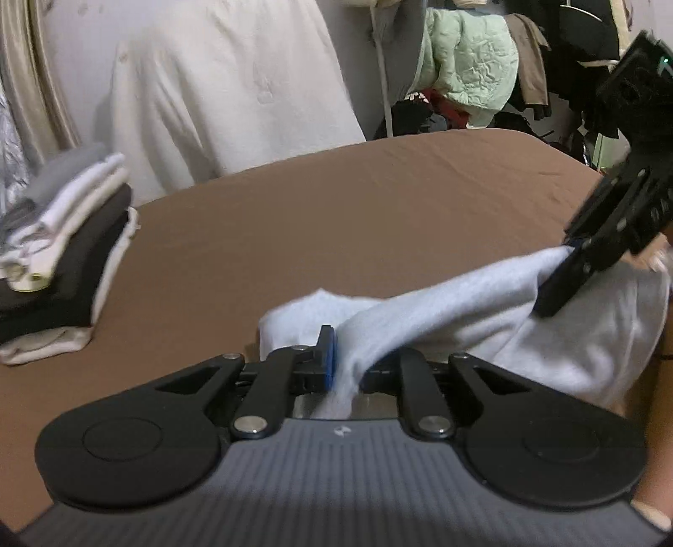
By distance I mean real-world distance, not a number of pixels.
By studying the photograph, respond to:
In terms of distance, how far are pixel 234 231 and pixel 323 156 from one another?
337mm

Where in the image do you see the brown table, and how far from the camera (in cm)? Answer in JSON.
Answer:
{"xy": [336, 210], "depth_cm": 52.2}

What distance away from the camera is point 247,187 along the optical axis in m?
0.670

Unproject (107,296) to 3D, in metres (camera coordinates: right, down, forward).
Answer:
(-0.404, 0.043, 0.437)

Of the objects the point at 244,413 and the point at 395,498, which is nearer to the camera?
the point at 395,498

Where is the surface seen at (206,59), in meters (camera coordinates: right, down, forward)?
(-0.416, -0.657, 0.752)

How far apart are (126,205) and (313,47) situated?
74.2 cm

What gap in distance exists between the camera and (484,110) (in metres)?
1.122

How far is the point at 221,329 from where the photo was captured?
0.354 m

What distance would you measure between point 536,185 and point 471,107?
835mm

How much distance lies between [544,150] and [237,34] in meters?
0.960

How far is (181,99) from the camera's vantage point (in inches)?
31.31

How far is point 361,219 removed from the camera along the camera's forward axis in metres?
0.485

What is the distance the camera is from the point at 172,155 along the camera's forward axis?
0.897 meters

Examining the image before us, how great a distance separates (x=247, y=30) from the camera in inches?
29.57

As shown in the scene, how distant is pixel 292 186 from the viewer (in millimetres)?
627

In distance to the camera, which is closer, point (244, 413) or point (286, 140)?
point (244, 413)

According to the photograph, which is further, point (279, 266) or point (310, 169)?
point (310, 169)

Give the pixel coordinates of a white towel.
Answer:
(483, 312)
